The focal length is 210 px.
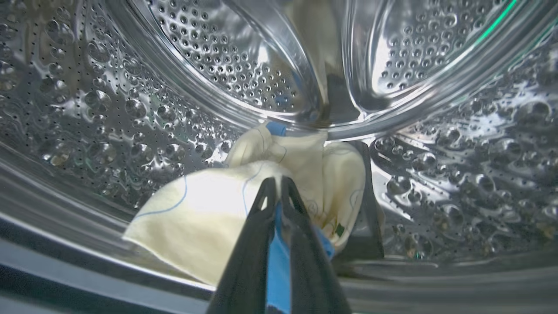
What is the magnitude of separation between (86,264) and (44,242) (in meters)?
0.025

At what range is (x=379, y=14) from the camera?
0.258m

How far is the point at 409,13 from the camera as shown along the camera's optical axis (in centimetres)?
25.1

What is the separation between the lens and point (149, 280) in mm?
132

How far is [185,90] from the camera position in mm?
309

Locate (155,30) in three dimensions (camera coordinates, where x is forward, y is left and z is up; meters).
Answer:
(0.272, 0.160, 0.157)

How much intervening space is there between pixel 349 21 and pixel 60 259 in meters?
0.340

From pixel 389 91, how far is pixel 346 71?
7.1 centimetres

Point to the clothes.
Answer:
(204, 209)

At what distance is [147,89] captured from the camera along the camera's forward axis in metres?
0.265

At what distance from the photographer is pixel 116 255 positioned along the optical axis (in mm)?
129

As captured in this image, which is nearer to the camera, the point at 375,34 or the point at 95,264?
the point at 95,264

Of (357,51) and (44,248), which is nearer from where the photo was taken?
(44,248)

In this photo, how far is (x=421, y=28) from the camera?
26.0 centimetres

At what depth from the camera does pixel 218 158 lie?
11.60 inches

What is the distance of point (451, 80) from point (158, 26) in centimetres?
38.5

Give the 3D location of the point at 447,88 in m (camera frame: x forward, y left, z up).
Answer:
(0.274, -0.221, 0.082)
